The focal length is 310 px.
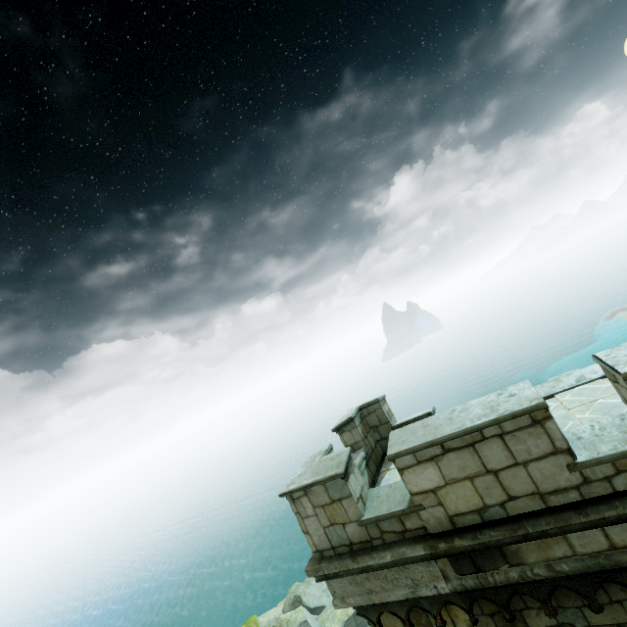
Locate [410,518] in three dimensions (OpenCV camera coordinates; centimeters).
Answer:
(145, 306, 467)

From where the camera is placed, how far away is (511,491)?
4.08 metres

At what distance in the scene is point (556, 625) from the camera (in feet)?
13.8

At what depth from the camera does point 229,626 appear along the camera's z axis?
49750mm

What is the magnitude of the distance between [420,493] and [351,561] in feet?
5.42

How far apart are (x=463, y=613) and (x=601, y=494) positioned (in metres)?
2.81

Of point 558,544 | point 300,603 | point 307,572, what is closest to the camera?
point 558,544

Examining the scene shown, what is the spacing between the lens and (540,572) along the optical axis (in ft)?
13.2

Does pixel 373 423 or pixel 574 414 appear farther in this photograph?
pixel 373 423

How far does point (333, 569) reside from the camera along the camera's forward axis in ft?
16.6

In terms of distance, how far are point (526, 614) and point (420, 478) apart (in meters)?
2.28

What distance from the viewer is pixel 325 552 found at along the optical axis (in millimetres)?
5289

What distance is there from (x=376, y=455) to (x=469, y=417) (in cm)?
411

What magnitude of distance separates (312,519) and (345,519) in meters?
0.62

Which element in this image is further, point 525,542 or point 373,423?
point 373,423

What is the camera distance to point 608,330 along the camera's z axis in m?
66.1

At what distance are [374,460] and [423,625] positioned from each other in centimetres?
300

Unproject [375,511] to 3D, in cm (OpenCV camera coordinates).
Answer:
(98, 313, 494)

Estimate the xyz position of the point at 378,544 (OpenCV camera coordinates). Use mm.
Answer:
(1019, 3608, 4902)

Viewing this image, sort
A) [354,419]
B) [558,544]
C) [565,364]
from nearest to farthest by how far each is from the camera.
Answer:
[558,544], [354,419], [565,364]

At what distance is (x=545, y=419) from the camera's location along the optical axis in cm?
389

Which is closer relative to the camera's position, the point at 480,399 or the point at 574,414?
the point at 480,399

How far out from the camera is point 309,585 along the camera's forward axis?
25672mm
